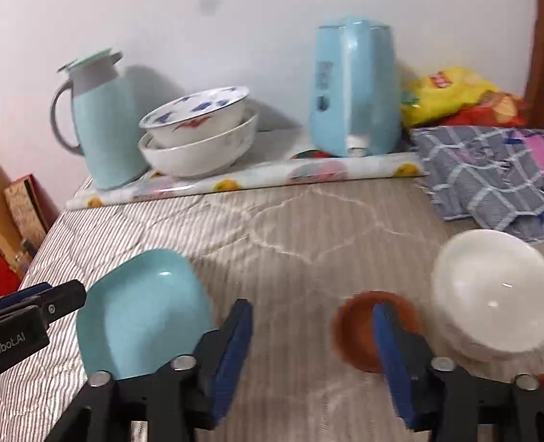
Depth to the point at (348,143), please. Answer: 15.7 inches.
What is the distance between the camera and the point at (97,184)? Answer: 19.3 inches.
whether the point at (351,92) is farther from the viewer than the point at (89,301) Answer: Yes.
How do the point at (424,70) and the point at (448,97) compare, which is closer to the camera? Answer: The point at (448,97).
Give me the range from the camera to the point at (218,174). Answer: 17.0 inches.
